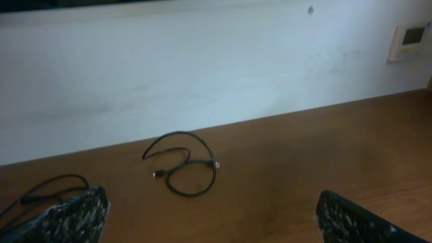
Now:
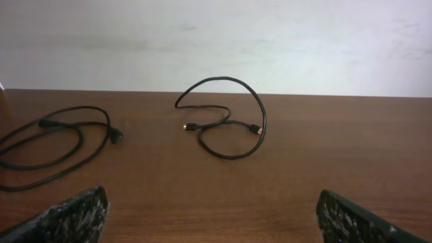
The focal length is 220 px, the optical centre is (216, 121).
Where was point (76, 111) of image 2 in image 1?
[54, 180]
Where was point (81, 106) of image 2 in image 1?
[57, 173]
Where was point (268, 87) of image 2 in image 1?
[220, 119]
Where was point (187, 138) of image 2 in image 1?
[157, 184]
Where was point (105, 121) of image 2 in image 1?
[83, 185]
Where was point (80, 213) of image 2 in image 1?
on the gripper
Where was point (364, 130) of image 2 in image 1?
[296, 145]
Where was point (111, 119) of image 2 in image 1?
[88, 182]
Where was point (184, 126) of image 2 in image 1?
[153, 174]
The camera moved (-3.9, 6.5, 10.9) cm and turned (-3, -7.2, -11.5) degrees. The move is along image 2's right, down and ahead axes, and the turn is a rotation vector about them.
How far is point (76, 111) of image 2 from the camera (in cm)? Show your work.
In image 1: (54, 180)
Lens distortion: small
Corrected for the turn = (54, 180) rotated by (3, 7.2, 11.5) degrees = (88, 136)
Disparity in y = 136 - 111 = 25 px
Pixels from centre = 136 - 121 = 15 px
Depth = (focal length × move down - pixels from centre × move ahead) / disparity = (220 × 6.5 - 15 × 10.9) / 25 = (1430 - 163.5) / 25 = 1266.5 / 25 = 50.7 cm
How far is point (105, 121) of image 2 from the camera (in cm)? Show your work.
In image 1: (83, 185)
Lens distortion: small
Corrected for the turn = (83, 185) rotated by (3, 7.2, 11.5) degrees = (111, 146)
Disparity in y = 146 - 121 = 25 px
Pixels from centre = 146 - 121 = 25 px
Depth = (focal length × move down - pixels from centre × move ahead) / disparity = (220 × 6.5 - 25 × 10.9) / 25 = (1430 - 272.5) / 25 = 1157.5 / 25 = 46.3 cm
